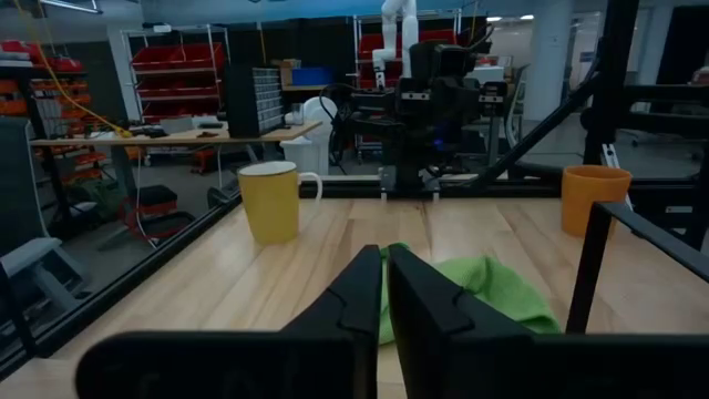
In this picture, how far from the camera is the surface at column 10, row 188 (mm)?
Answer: 1204
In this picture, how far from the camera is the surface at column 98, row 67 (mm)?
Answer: 4664
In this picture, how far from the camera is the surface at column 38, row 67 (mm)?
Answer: 2893
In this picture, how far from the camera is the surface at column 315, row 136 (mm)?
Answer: 2817
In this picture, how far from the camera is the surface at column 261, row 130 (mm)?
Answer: 2250
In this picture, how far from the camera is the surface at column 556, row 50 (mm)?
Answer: 4377
